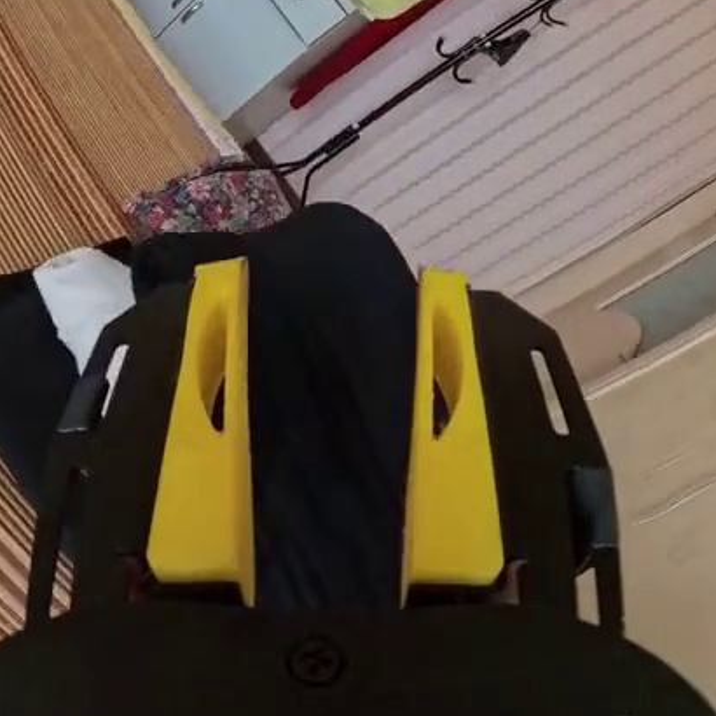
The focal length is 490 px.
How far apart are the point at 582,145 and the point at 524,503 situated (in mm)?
2513

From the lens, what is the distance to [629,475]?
1142 mm

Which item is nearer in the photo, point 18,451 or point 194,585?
point 194,585

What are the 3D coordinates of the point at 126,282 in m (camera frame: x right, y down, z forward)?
(-0.201, -0.061, 0.395)

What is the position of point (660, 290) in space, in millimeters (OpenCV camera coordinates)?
(1350, -255, 1946)

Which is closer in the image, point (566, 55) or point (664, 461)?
point (664, 461)

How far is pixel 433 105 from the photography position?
2.115 m

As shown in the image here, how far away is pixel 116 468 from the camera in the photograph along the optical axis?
0.247ft

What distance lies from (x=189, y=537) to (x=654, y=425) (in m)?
1.430

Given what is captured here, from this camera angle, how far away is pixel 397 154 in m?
2.266

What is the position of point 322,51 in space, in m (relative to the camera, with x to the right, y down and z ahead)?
(-0.142, -1.242, 1.752)

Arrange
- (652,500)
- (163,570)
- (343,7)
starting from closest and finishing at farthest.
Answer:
1. (163,570)
2. (652,500)
3. (343,7)

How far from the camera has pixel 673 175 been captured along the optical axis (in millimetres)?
2079

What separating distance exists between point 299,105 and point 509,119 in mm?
1004

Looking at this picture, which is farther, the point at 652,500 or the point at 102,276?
the point at 652,500

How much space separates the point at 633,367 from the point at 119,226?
150.1 cm

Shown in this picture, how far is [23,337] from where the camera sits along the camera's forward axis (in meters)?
0.365

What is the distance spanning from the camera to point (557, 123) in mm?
2070

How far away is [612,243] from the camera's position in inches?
91.81

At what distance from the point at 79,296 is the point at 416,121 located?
2.154 m

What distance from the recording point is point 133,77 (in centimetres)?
69.3

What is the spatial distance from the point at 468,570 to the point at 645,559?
112.4 centimetres

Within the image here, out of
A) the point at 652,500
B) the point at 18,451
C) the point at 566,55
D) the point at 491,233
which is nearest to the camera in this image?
the point at 18,451
